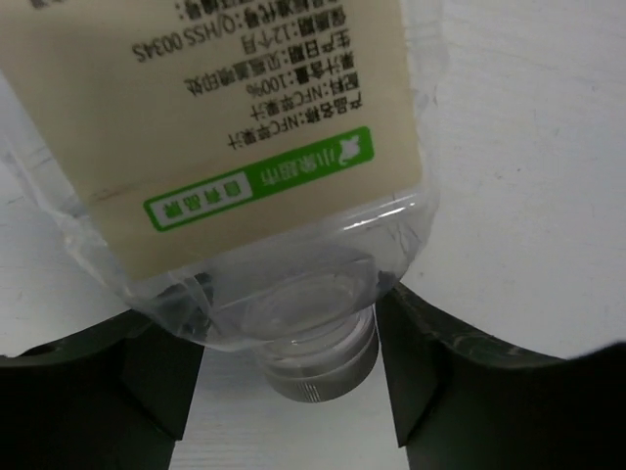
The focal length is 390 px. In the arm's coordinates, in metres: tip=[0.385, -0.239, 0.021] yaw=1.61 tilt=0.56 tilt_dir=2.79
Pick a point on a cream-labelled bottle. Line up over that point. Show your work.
Cream-labelled bottle: at (245, 117)
Going straight down, the gripper lands at: (291, 281)
Gap right in the picture: about -0.019 m
Gap up in the picture: about 0.066 m
Picture right, in the arm's axes = (cos(yaw), sin(yaw)) = (cos(1.61), sin(1.61)) = (-0.039, 0.999)
Picture up, in the arm's axes = (-sin(yaw), cos(yaw)) = (-0.999, -0.039)
Move = gap right * picture right + gap up * picture up = -0.019 * (-0.039, 0.999) + 0.066 * (-0.999, -0.039) = (-0.065, -0.022) m
Goal = tip + move = (0.385, -0.239) + (-0.065, -0.022) = (0.320, -0.261) m
Length of the move = sqrt((-0.065)^2 + (-0.022)^2) = 0.069 m
Lined up before the move (within 0.02 m)? 0.069 >= 0.02, so no
